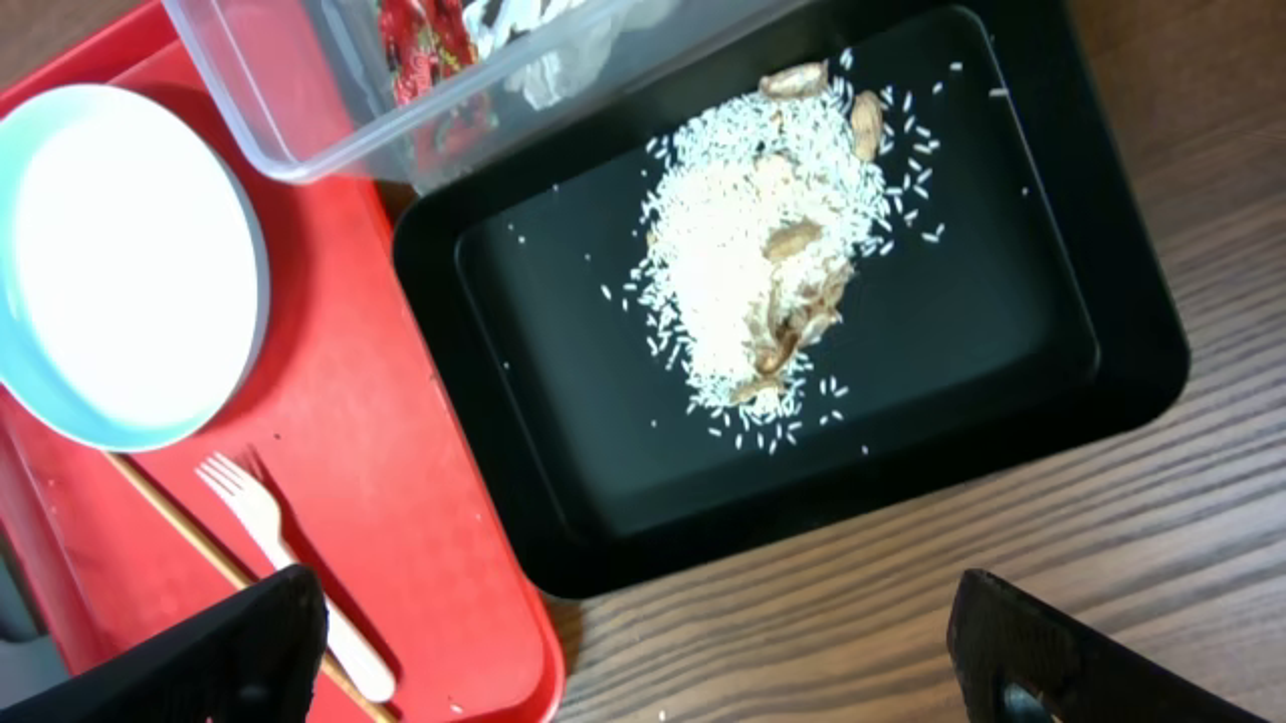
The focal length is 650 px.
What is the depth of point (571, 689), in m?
0.333
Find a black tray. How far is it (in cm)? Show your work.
Pixel: (1007, 350)
Edges: (455, 404), (1115, 163)
Apparent size = sqrt((1115 - 455)^2 + (404 - 163)^2) = 703 px
Real size ≈ 27.0 cm
Depth = focal length * real size / apparent size = 650 * 27.0 / 703 = 25.0 cm
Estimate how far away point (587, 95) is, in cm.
27.1
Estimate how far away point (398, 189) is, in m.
0.314
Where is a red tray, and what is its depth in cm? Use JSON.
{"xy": [342, 414], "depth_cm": 33.5}
